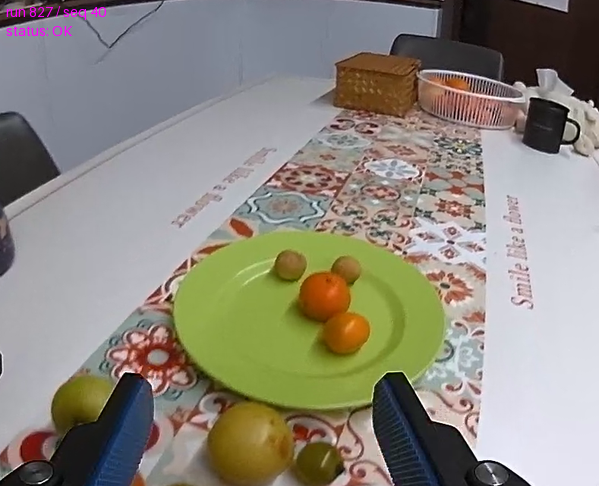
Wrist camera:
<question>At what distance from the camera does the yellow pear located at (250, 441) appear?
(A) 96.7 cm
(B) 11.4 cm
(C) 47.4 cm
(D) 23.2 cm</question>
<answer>D</answer>
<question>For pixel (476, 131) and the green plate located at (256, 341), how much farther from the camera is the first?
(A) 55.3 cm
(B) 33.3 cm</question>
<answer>A</answer>
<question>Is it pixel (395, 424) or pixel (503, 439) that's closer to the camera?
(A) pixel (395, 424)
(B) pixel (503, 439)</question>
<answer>A</answer>
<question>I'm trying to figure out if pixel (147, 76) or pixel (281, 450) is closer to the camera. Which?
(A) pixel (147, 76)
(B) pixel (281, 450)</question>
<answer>B</answer>
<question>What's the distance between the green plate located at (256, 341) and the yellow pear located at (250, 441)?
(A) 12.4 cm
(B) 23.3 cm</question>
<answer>A</answer>
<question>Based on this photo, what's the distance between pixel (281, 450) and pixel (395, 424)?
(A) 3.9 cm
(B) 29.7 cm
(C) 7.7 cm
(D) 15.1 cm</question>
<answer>D</answer>
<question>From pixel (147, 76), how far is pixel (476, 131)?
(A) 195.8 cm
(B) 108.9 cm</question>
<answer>B</answer>
